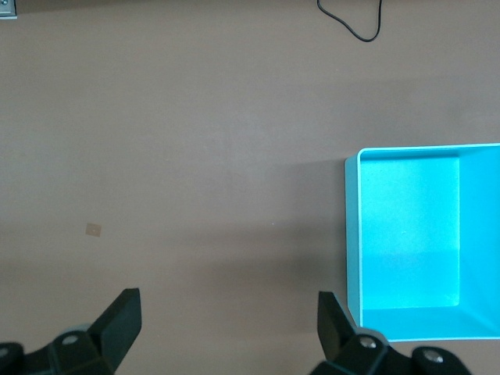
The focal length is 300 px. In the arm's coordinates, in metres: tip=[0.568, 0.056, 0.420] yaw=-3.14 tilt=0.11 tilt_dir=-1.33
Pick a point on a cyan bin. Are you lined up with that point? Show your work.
Cyan bin: at (351, 235)
Spot straight below the gripper: (250, 217)
Offset right in the picture ≈ 0.181 m
Offset up in the picture ≈ -0.030 m
Picture right, in the arm's axes = (cos(yaw), sin(yaw)) = (cos(-3.14), sin(-3.14)) = (-1.000, -0.002)
Picture up, in the arm's axes = (-sin(yaw), cos(yaw)) = (0.002, -1.000)
Move = offset right × picture right + offset up × picture up = 0.181 × (-1.000, -0.002) + (-0.030) × (0.002, -1.000) = (-0.181, 0.030) m
New position = tip + move = (0.568, 0.056) + (-0.181, 0.030) = (0.387, 0.086) m
Distance to move = √((-0.181)² + 0.030²) = 0.183 m
Lined up (within 0.02 m)? 0.183 ≥ 0.02, so no
